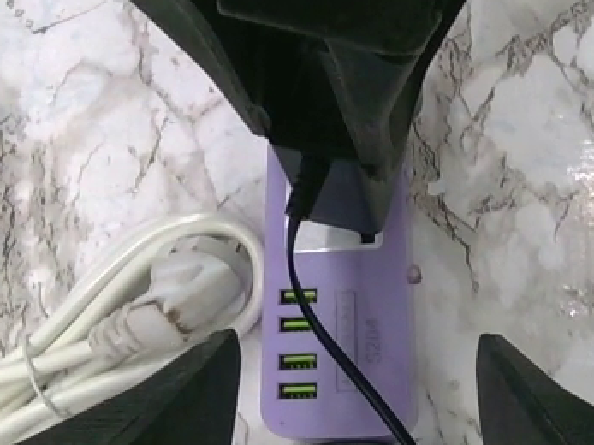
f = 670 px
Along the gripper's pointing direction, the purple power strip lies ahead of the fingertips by 0.059 metres.
